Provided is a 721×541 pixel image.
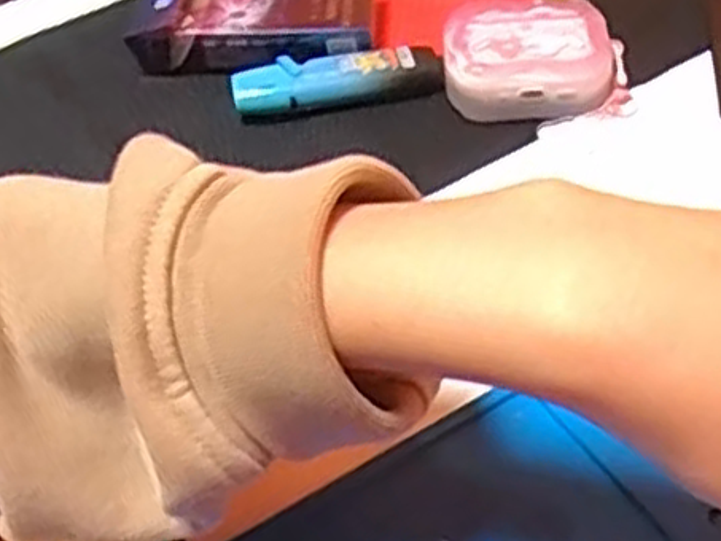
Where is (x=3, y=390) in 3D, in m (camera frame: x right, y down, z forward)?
(-0.084, 0.028, 0.257)

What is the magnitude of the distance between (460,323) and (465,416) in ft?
0.40

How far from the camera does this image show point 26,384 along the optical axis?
0.26m

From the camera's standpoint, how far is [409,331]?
0.21 m

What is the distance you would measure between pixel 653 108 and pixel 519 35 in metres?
0.06

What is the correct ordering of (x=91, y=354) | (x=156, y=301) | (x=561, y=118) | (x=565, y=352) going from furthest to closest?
(x=561, y=118) → (x=91, y=354) → (x=156, y=301) → (x=565, y=352)

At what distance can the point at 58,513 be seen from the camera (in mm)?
264

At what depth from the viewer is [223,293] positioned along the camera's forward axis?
0.22 meters

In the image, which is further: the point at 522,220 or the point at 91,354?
the point at 91,354

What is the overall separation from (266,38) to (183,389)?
0.24 meters

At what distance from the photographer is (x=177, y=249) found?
0.758 feet

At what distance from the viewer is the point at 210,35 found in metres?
0.44

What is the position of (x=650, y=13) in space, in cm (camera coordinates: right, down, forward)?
(12.5, -11.1, 45.1)

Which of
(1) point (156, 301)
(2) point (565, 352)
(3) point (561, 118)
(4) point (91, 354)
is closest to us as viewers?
(2) point (565, 352)

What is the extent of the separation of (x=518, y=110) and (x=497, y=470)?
162mm

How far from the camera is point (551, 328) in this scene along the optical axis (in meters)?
0.20

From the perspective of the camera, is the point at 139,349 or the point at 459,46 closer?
the point at 139,349

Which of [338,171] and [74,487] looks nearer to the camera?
[338,171]

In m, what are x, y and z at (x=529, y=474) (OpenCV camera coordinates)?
(0.048, 0.059, 0.303)

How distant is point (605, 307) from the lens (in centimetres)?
19.5

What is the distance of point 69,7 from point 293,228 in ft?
1.08

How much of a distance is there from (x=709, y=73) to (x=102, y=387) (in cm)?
28.5

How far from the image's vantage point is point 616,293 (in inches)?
7.71
